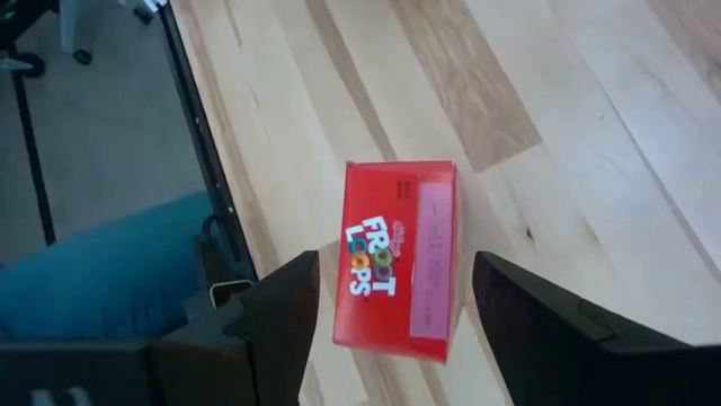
Under 4.6 cm from my fingertips to the red box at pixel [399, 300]?
yes

